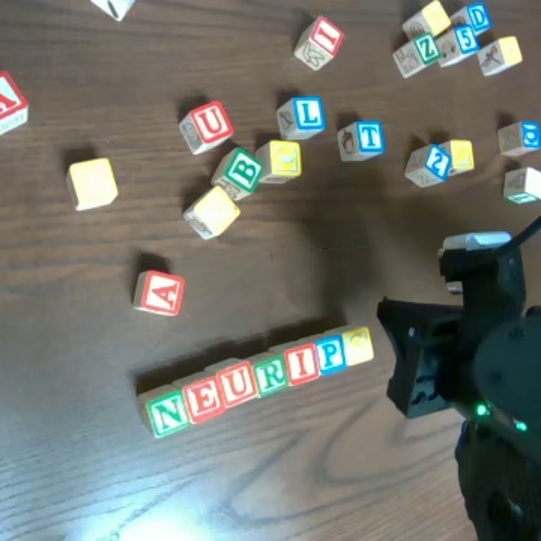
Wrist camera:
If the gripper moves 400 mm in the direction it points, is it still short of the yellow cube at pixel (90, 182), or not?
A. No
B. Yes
A
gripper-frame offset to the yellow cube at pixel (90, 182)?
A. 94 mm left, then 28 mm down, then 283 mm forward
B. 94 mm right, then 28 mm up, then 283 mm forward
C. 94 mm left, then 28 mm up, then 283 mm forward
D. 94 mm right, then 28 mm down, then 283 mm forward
A
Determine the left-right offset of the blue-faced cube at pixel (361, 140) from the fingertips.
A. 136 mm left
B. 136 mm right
B
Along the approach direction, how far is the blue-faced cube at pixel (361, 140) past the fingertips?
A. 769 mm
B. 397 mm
B
